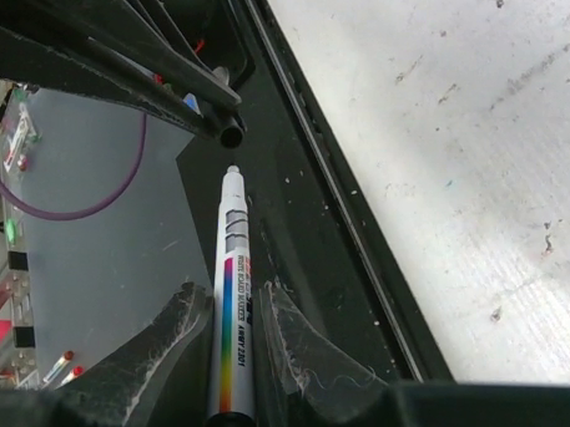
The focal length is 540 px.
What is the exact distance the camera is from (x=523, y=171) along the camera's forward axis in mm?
287

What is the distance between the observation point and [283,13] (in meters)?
0.44

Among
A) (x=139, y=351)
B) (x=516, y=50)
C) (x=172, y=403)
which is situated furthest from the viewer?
(x=516, y=50)

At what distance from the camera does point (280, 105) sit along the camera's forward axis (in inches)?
16.73

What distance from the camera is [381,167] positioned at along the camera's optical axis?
0.35 metres

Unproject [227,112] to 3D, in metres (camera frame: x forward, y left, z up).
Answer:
(0.236, 0.025, 0.044)

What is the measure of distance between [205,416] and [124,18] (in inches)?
5.98

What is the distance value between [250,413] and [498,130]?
0.800 ft

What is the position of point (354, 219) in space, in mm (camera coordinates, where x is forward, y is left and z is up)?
(362, -45, -4)

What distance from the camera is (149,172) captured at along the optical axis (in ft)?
1.81

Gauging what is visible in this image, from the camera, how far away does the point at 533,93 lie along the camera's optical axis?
291 millimetres

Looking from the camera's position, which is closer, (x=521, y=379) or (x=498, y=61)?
(x=521, y=379)

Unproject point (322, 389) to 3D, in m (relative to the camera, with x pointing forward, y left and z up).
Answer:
(0.076, -0.005, -0.025)

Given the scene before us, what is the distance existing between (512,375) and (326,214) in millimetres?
154

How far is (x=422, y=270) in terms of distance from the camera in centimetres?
31.9

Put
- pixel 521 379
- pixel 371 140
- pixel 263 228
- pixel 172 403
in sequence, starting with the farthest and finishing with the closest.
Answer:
pixel 263 228, pixel 371 140, pixel 521 379, pixel 172 403

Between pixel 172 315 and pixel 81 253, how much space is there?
0.57 metres

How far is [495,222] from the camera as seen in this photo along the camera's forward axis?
294 millimetres

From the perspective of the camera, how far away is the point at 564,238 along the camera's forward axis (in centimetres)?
26.8

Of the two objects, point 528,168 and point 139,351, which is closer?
point 139,351

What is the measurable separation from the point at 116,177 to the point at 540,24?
450 millimetres

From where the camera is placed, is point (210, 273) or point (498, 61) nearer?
point (498, 61)

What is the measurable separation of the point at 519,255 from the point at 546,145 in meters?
0.06
